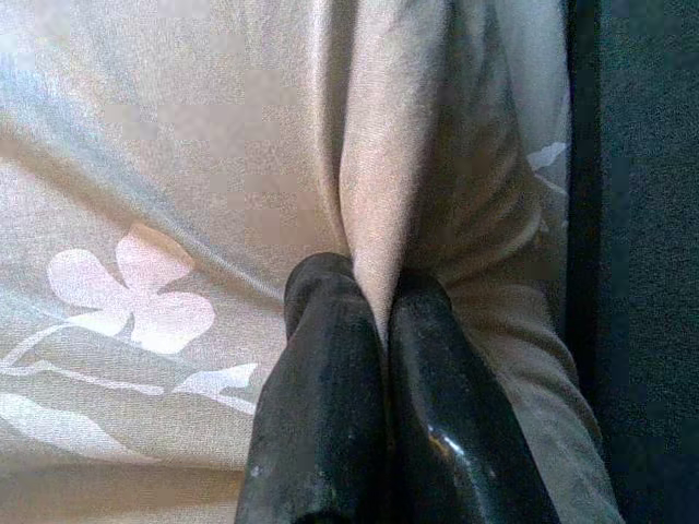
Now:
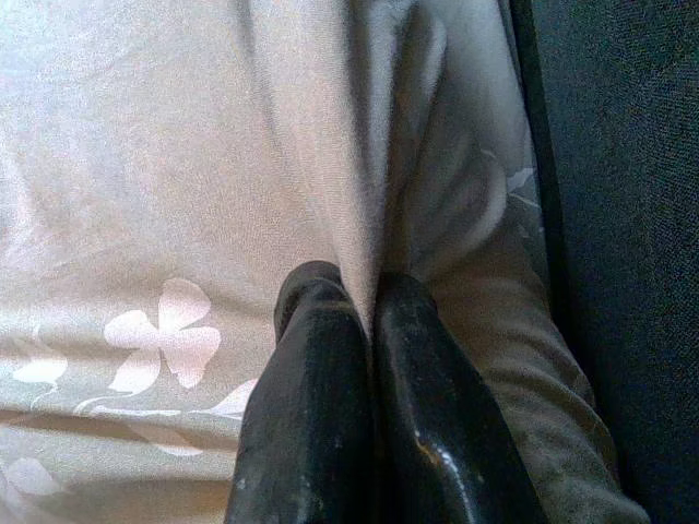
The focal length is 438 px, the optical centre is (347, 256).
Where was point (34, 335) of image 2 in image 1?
out of view
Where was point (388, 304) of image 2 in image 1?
on the gripper
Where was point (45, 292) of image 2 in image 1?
out of view
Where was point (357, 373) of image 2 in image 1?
on the gripper
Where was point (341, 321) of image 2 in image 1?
on the gripper
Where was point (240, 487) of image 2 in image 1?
on the gripper
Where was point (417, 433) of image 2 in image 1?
on the gripper
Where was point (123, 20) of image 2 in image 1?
out of view
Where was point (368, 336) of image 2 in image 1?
on the gripper
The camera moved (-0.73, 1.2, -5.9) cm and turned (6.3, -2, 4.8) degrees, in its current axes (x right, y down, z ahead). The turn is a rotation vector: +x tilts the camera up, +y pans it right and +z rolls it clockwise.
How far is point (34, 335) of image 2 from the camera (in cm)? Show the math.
In image 1: out of view, so can't triangulate
Depth ≈ 13.7 cm
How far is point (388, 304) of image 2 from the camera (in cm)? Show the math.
In image 1: it moves with the camera, so can't triangulate
Depth ≈ 7.5 cm
